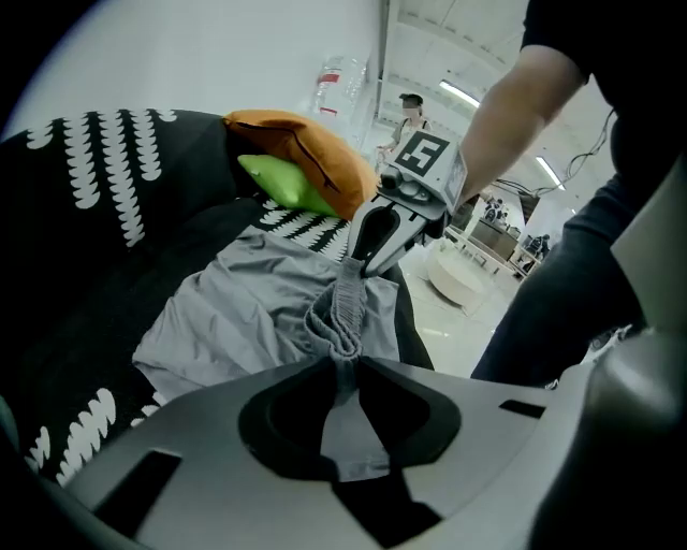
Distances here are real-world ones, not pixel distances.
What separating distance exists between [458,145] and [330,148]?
26.3 centimetres

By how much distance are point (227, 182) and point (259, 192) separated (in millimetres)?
130

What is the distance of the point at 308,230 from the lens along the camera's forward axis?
37.5 cm

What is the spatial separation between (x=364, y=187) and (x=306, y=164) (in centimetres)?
14.9

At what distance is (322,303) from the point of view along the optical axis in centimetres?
13.9

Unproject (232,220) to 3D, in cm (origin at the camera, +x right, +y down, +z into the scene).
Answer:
(-25.5, -13.0, 32.0)

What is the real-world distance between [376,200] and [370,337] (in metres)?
0.17

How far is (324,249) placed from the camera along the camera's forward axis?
319mm

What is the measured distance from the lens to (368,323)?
0.18m

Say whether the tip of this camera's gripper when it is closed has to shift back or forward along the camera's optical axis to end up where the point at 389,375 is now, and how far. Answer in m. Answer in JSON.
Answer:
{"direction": "back", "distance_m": 0.037}

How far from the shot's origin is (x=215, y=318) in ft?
0.45

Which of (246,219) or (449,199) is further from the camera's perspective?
(246,219)

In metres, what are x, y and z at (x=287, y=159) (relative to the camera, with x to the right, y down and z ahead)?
(-0.156, -0.328, 0.381)

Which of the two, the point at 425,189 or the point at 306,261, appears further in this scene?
the point at 306,261

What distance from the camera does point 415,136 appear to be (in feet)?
0.49

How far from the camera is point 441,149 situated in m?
0.13

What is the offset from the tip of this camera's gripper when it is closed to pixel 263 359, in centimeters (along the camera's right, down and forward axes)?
(-8.0, 2.0, 1.9)

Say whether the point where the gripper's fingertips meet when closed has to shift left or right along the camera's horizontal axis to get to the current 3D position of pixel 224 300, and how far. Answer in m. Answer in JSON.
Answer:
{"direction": "left", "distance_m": 0.135}

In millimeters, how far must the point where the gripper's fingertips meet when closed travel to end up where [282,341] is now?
76

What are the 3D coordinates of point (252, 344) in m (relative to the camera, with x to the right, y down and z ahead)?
(-0.085, 0.063, 0.134)

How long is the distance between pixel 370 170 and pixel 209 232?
381 millimetres

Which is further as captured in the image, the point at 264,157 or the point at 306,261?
the point at 264,157

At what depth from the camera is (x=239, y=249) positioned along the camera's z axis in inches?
9.10

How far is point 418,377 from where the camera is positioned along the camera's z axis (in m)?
0.07

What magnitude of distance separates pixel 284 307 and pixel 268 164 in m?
0.44

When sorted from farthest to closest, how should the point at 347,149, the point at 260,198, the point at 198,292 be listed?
the point at 260,198, the point at 347,149, the point at 198,292

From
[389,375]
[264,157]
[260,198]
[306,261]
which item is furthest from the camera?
[260,198]
